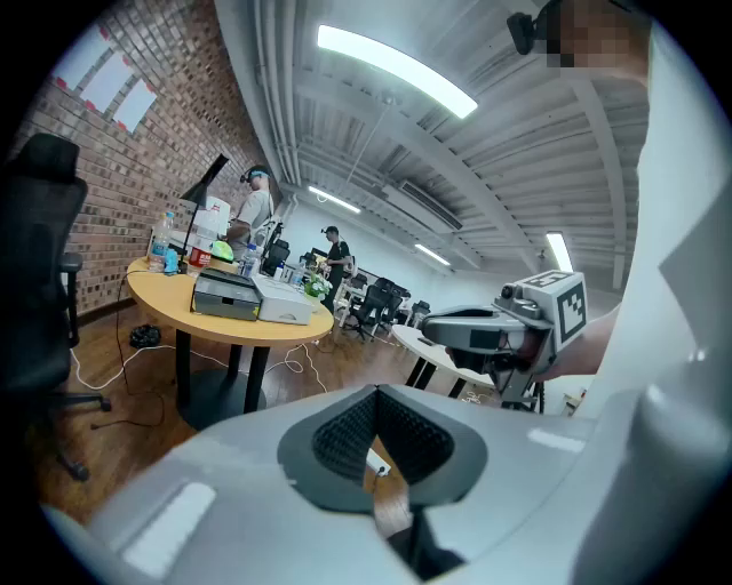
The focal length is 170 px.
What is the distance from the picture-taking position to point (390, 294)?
2.805 metres

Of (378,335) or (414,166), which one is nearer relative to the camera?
(414,166)

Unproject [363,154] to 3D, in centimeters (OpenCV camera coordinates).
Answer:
(-9.2, -220.8, 227.1)

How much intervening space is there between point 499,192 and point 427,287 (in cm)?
336.2

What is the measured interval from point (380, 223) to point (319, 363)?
359.0 centimetres

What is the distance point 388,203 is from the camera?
2985 mm

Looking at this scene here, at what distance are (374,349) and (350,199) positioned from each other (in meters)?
3.368

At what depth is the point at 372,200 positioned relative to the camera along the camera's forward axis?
3.491 m

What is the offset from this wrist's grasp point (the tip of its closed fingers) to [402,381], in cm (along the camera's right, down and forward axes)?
(42.3, 107.5, 198.5)

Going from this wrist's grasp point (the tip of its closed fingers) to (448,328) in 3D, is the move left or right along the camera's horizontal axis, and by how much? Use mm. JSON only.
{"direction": "right", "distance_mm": 67}

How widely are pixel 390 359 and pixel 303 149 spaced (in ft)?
12.398

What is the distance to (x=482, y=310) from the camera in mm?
181

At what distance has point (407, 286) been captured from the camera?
4.835m

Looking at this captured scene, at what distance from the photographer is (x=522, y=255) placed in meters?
2.394

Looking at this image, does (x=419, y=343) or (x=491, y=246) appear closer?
(x=419, y=343)

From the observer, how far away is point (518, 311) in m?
0.148

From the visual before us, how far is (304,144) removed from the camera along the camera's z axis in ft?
7.030

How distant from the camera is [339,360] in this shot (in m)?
2.010

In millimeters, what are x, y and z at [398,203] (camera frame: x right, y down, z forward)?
(513, -1583, 2765)

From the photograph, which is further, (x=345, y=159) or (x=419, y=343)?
(x=345, y=159)

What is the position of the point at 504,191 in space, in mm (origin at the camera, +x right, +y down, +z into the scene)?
(1831, -1401, 1759)

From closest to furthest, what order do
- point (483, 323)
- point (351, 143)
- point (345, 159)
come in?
point (483, 323) < point (351, 143) < point (345, 159)

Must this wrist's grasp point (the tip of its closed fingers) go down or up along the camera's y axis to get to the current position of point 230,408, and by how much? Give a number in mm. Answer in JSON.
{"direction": "down", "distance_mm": 635}

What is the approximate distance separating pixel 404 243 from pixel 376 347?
2.794 meters

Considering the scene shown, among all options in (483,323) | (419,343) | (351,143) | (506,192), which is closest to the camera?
(483,323)

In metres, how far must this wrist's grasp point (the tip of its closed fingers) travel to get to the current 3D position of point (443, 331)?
0.079

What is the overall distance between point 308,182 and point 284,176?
0.564 meters
